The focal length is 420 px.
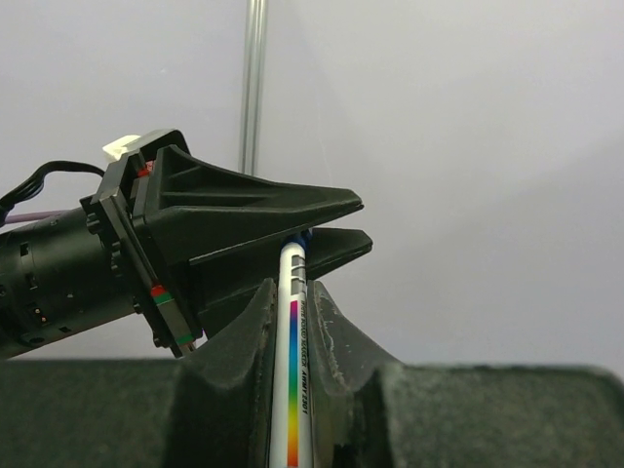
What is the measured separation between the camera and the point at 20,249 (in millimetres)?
175

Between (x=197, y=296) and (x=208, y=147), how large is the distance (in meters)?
0.70

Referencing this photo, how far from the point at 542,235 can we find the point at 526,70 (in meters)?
0.24

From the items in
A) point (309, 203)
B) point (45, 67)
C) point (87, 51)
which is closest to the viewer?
point (309, 203)

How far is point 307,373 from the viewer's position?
105mm

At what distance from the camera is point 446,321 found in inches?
28.75

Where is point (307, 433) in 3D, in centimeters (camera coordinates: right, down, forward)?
(-0.1, 4.4, 9.2)

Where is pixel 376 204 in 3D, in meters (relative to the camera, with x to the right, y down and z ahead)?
(0.117, -0.054, 0.778)

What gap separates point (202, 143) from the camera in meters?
0.82

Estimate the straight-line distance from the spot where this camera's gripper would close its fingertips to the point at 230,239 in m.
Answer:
0.03

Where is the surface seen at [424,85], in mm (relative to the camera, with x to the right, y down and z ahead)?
(186, -246, 708)

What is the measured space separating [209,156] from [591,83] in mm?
640

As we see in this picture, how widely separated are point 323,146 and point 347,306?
0.32 meters

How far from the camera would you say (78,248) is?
173 millimetres

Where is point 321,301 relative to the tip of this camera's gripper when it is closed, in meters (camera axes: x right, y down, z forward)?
(0.009, 0.000, -0.027)

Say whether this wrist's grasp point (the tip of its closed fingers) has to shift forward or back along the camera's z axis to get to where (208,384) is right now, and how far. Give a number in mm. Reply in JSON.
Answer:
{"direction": "back", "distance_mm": 107}

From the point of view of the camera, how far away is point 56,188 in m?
0.60

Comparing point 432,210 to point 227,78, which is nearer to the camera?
point 432,210

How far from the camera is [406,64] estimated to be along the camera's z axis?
722 millimetres

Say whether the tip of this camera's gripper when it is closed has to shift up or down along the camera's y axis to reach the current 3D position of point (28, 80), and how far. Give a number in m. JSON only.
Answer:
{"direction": "up", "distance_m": 0.229}

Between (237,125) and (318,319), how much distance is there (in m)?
0.84

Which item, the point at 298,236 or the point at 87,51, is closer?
the point at 298,236

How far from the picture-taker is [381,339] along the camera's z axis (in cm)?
80.2

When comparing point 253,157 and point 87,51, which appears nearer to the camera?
point 87,51

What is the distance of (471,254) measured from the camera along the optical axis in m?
0.70

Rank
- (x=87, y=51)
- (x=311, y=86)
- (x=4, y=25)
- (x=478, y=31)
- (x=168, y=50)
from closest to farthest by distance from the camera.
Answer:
1. (x=4, y=25)
2. (x=87, y=51)
3. (x=478, y=31)
4. (x=168, y=50)
5. (x=311, y=86)

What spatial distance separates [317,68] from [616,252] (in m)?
0.58
